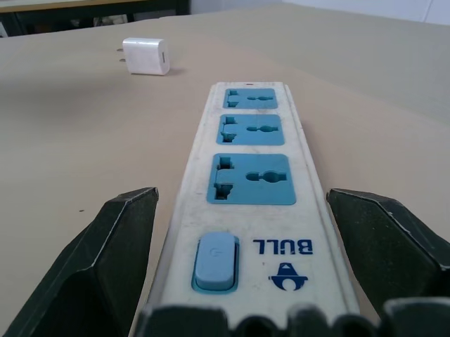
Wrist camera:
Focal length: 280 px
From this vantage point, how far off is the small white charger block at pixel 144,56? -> The camera's distance to the small white charger block at pixel 144,56 comes out to 0.289 m.
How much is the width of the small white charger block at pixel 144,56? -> Measured across, the small white charger block at pixel 144,56 comes to 0.046 m.
